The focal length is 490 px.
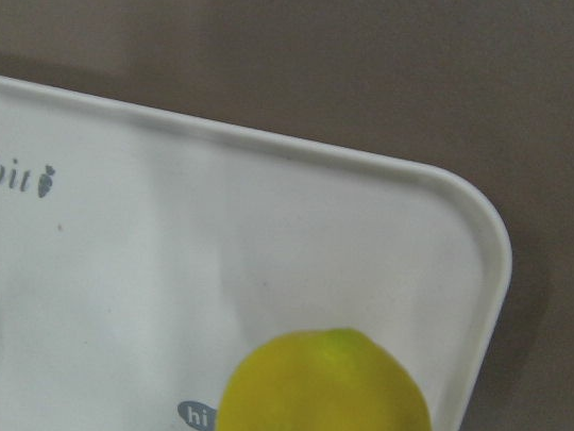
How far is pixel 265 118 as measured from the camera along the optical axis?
18.6 cm

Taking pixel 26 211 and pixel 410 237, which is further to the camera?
pixel 26 211

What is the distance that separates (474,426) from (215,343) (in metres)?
0.11

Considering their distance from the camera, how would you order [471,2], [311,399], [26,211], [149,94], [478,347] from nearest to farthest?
[311,399] → [471,2] → [478,347] → [149,94] → [26,211]

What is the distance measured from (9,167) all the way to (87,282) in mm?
65

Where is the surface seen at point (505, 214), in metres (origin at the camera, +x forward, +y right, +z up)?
(0.170, 0.075, 0.000)

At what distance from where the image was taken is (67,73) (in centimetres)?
20.6

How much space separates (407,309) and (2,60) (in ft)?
0.66

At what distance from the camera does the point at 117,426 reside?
0.25 meters

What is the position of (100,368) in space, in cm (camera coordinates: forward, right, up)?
(24.2, -9.3, -7.6)

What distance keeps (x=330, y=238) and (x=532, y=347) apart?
3.25 inches

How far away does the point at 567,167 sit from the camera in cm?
16.1

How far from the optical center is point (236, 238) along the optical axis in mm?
201

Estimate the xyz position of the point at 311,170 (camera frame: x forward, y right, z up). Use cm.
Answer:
(18.4, 0.9, 1.7)

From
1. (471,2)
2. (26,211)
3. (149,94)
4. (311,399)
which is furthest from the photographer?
(26,211)

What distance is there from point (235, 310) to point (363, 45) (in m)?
0.12

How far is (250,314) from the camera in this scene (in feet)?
0.68

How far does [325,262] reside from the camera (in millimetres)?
192

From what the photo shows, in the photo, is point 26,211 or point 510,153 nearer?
point 510,153

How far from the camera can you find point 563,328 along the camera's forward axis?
175 mm

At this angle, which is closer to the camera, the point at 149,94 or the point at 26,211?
the point at 149,94

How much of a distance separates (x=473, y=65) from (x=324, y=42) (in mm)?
50

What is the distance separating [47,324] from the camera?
24.5 cm
